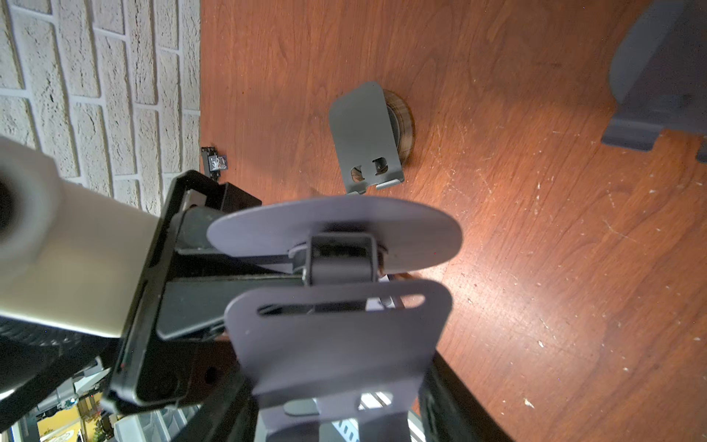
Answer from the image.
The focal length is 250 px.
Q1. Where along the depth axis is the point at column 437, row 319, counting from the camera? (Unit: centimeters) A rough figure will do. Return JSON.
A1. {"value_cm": 7}

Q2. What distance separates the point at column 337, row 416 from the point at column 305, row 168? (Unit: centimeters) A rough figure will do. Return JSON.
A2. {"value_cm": 30}

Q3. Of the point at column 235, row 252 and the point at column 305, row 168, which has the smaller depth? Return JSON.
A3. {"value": "point at column 235, row 252"}

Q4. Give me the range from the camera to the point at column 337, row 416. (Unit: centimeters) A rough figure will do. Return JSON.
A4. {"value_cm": 9}

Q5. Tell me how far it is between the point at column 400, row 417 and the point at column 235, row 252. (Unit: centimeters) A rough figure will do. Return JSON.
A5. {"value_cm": 8}

